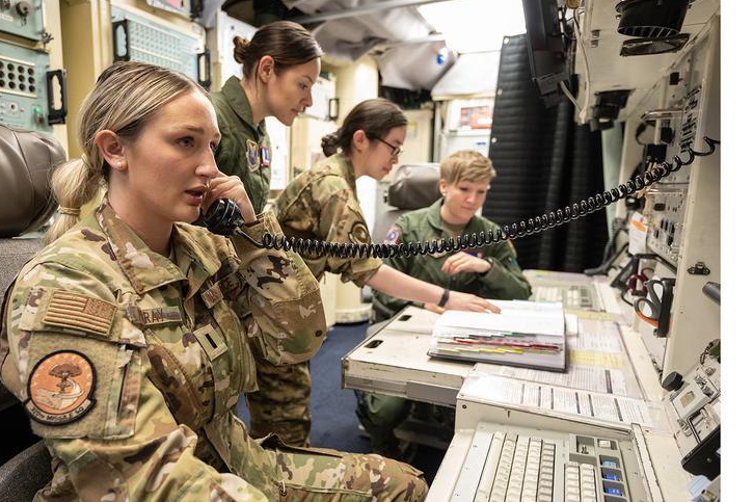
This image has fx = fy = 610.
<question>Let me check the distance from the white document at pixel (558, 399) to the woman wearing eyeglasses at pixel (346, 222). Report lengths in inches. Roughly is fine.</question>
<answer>It's about 29 inches.</answer>
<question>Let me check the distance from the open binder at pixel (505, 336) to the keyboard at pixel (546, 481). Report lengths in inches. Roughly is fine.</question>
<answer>It's about 20 inches.</answer>
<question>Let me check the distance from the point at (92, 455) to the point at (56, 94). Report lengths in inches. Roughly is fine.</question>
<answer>It's about 64 inches.</answer>
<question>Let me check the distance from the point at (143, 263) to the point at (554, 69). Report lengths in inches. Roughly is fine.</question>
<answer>It's about 53 inches.</answer>
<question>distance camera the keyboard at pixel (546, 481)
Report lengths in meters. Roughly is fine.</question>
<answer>The camera is 0.97 meters from the keyboard at pixel (546, 481).</answer>
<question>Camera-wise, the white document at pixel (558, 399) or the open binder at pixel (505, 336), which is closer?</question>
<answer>I'd say the white document.</answer>
